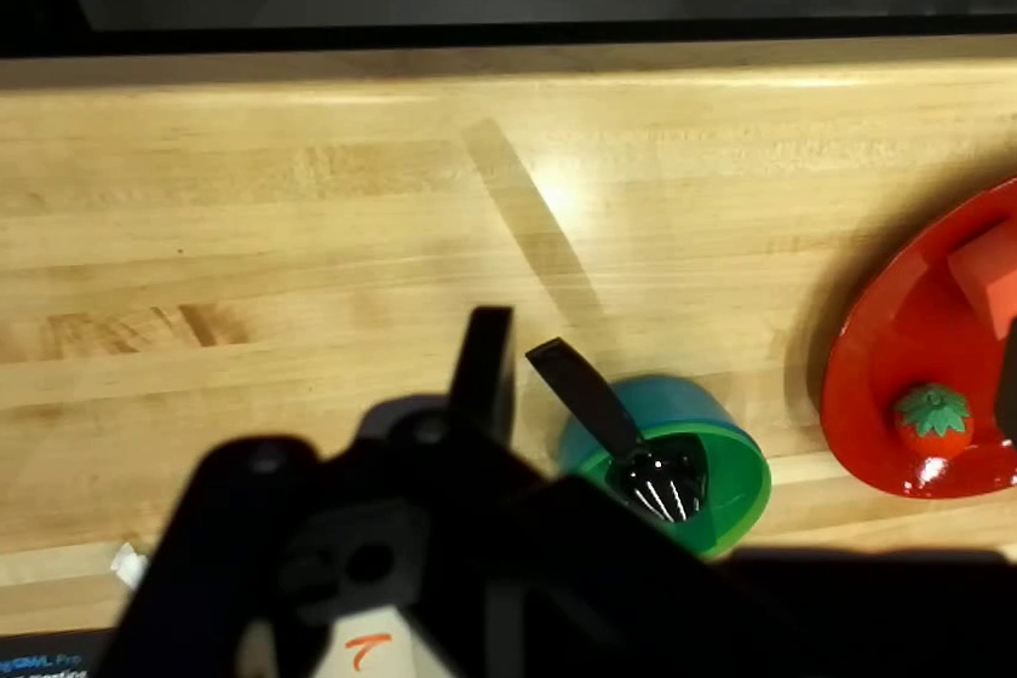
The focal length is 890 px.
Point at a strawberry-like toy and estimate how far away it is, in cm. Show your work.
Position in the image: (932, 419)
Edges: (898, 436), (969, 408)
Size in the image = √((969 − 898)² + (436 − 408)²) = 76 px
Physical size ≈ 4.6 cm
Depth = focal length × physical size ÷ size in the image = 890 × 4.6 ÷ 76 = 53.9 cm
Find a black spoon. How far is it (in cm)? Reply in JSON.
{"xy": [659, 465], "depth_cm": 45.6}
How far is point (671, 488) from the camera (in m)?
0.462
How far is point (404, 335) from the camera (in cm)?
44.3
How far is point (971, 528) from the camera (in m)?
0.655
